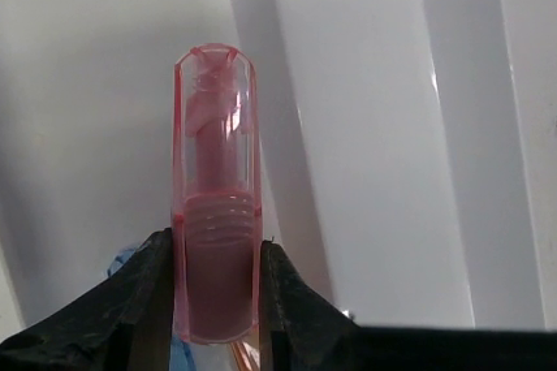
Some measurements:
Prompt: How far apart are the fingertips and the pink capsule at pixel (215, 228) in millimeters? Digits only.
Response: 22

